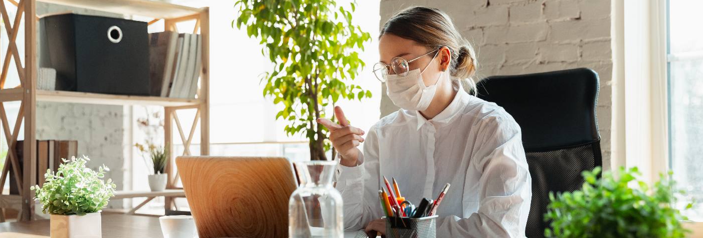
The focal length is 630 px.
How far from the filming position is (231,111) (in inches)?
145

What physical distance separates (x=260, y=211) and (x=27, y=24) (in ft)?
5.38

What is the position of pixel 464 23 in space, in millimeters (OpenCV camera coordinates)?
(411, -345, 2294)

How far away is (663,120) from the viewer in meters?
2.13

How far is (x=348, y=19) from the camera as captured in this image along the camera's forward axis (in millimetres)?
2702

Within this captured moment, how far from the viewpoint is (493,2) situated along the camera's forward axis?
2218mm

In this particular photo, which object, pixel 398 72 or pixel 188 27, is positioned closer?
pixel 398 72

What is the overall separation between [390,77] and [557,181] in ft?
1.53

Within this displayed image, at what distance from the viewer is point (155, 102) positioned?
267cm

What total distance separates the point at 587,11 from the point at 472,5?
1.34 ft

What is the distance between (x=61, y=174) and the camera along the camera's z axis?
2.27 m

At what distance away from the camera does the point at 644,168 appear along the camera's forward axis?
2.12m

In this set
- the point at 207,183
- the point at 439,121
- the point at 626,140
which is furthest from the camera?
the point at 626,140

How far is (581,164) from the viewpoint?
146 centimetres

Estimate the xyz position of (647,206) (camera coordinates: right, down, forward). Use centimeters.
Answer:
(24, 7, 51)

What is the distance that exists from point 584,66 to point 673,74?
1.18ft

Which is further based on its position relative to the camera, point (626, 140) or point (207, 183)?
point (626, 140)

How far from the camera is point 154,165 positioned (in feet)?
9.35

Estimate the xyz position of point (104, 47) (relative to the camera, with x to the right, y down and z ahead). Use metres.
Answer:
(-0.95, -0.27, 2.44)

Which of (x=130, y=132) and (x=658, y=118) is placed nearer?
(x=658, y=118)

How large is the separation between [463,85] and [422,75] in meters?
0.26

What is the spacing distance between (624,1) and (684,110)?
435 millimetres

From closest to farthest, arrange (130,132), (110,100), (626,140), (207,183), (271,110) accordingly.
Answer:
1. (207,183)
2. (626,140)
3. (110,100)
4. (271,110)
5. (130,132)
